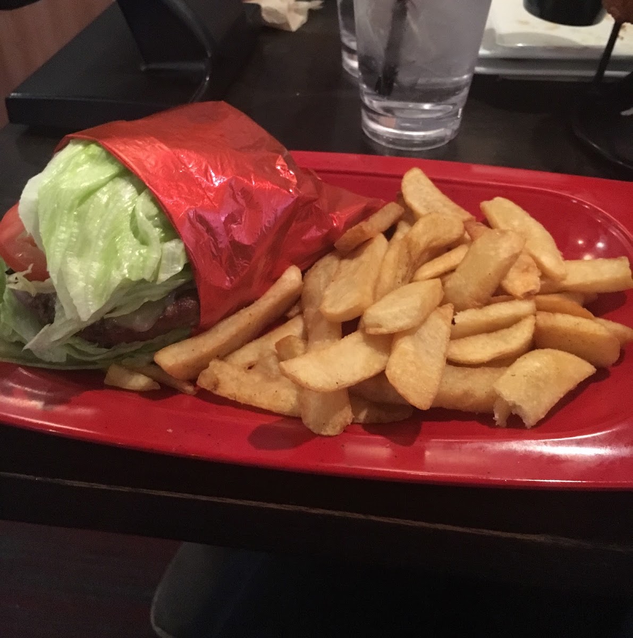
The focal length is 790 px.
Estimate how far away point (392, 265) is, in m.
0.337
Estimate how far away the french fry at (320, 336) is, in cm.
30.0
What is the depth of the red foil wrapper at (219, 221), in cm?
34.8
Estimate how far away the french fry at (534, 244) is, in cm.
35.7
